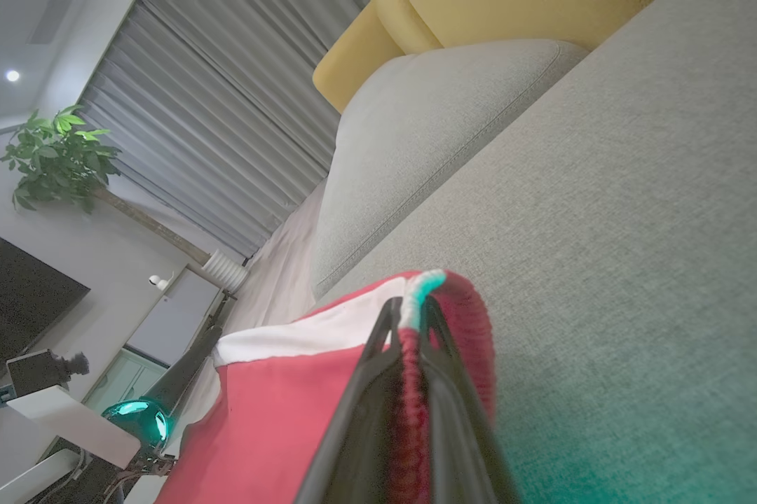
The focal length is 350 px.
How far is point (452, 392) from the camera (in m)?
0.071
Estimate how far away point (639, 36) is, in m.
0.247
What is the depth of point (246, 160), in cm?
341.7
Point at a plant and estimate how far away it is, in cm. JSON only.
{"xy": [57, 161], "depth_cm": 238.8}
